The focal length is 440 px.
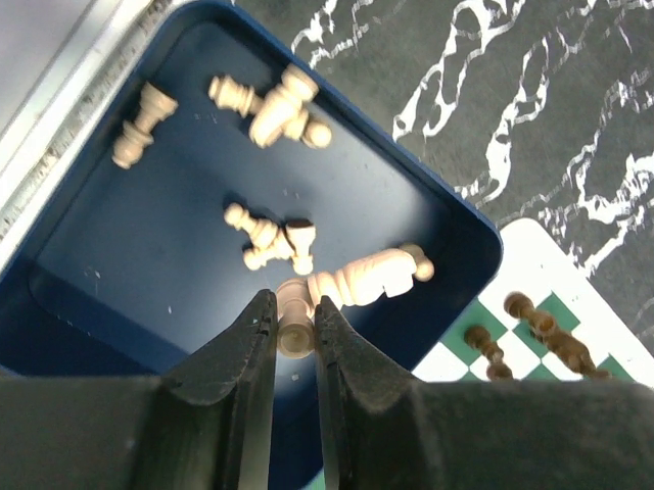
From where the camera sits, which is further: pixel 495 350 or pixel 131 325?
pixel 495 350

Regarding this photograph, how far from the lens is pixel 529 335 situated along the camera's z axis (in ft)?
0.986

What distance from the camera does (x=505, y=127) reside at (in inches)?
10.10

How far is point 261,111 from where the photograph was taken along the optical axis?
7.93 inches

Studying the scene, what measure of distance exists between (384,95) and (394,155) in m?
0.034

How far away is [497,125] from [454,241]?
7.0cm

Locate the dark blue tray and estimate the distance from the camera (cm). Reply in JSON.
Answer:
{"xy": [132, 255], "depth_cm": 23.6}

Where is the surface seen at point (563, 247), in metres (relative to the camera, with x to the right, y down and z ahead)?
(0.149, 0.002, 0.287)

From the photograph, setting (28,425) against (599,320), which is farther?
(599,320)

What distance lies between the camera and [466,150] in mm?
256

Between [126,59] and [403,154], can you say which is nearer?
[403,154]

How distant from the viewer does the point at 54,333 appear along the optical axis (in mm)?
224

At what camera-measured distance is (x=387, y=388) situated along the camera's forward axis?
7.3 cm

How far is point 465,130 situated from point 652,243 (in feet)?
0.514

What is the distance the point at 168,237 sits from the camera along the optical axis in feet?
0.777

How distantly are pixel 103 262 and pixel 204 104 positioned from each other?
0.334ft

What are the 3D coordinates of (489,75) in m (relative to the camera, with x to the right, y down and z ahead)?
(0.089, -0.093, 0.246)

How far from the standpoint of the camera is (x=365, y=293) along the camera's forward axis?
0.495 feet
